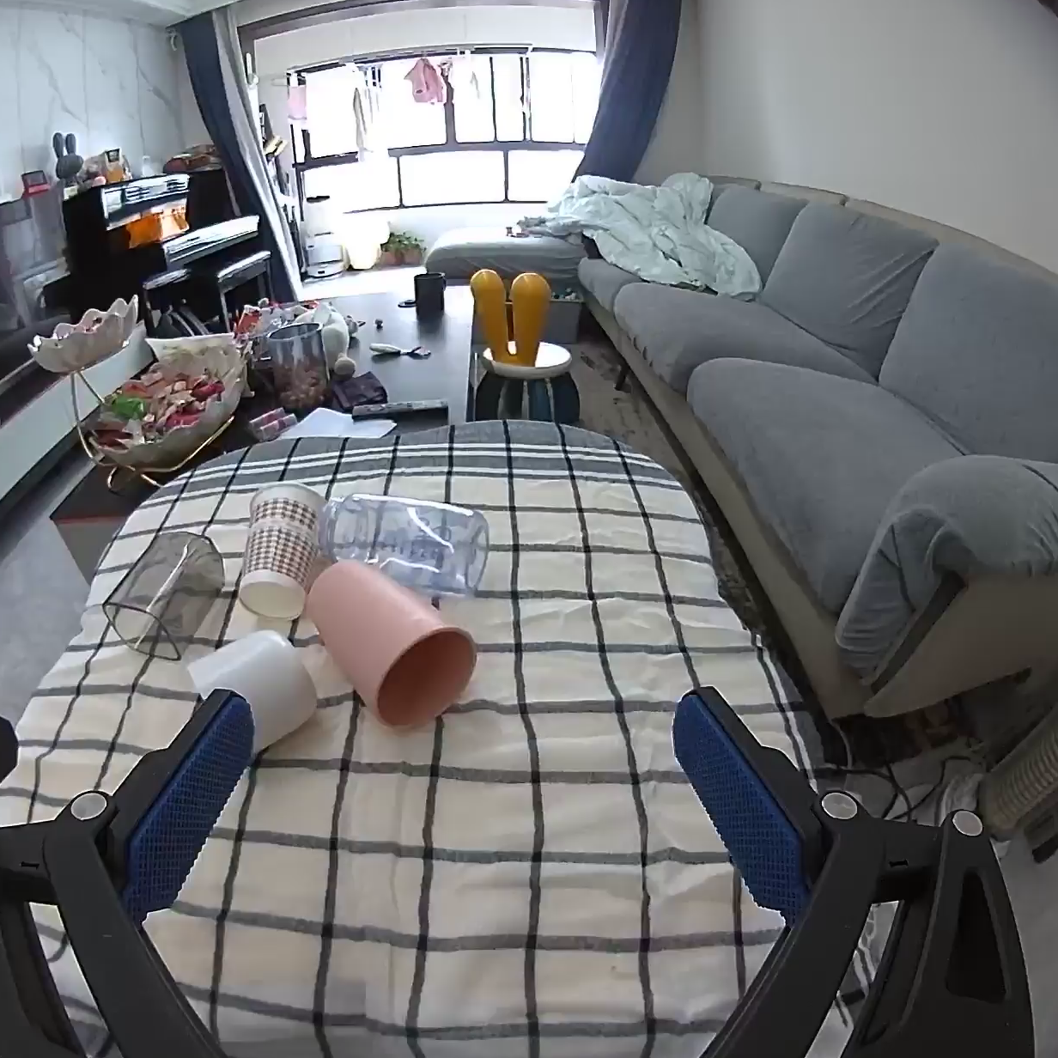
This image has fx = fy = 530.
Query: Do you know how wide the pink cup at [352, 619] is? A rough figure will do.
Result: 0.06m
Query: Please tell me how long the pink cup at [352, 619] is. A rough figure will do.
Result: 0.12m
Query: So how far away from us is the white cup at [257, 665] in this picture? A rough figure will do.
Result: 0.29m
